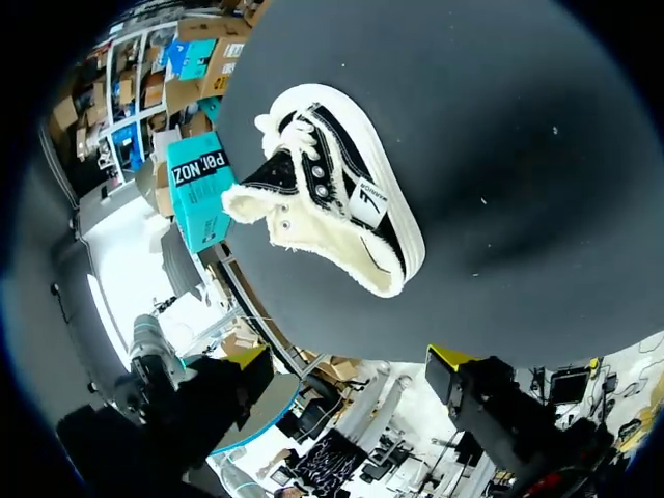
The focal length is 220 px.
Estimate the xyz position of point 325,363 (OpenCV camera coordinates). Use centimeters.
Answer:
(-20.2, 95.1, 194.0)

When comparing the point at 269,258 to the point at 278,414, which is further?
the point at 269,258

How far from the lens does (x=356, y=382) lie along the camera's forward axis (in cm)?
229.5

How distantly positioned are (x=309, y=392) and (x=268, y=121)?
2.884m

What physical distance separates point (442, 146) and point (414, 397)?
7.679 feet

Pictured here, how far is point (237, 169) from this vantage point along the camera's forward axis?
1.394 feet

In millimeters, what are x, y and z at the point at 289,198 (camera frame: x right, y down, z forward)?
(-40, -47, 146)

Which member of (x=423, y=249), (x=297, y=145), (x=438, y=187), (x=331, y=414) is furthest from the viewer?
(x=331, y=414)

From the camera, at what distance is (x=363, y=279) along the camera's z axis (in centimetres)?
23.7

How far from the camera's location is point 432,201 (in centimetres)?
19.1

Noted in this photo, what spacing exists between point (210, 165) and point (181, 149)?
9.9 centimetres

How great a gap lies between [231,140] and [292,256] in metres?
0.310

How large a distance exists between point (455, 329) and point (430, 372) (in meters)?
0.175

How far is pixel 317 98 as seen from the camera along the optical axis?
17.0 cm

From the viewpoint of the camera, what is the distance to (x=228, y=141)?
1.320ft

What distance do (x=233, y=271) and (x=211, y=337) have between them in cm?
53.1

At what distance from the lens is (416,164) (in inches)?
7.18

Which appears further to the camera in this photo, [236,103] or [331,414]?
[331,414]

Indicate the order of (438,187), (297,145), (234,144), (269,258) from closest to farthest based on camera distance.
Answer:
(297,145) → (438,187) → (234,144) → (269,258)

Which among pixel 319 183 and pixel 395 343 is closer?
pixel 319 183

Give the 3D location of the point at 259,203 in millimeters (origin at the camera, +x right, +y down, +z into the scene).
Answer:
(-78, -55, 181)

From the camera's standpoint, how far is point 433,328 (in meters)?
0.264

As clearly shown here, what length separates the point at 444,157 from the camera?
0.526 feet
